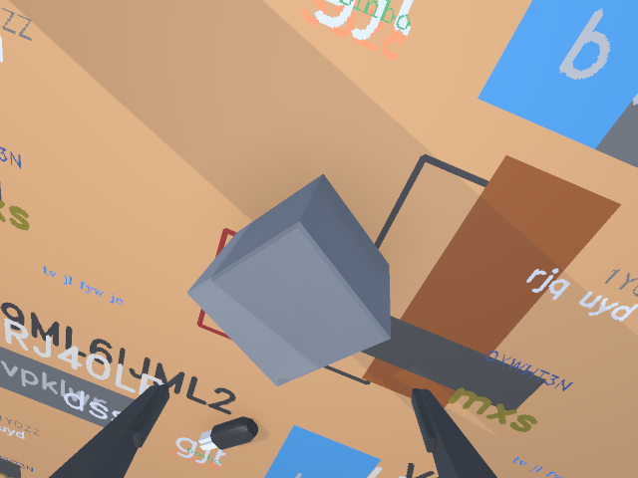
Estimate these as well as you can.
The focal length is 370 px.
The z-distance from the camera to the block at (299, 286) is 5.4 inches.
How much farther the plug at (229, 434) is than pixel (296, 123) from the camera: 3.7 inches.
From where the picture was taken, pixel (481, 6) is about 5.4 inches away.
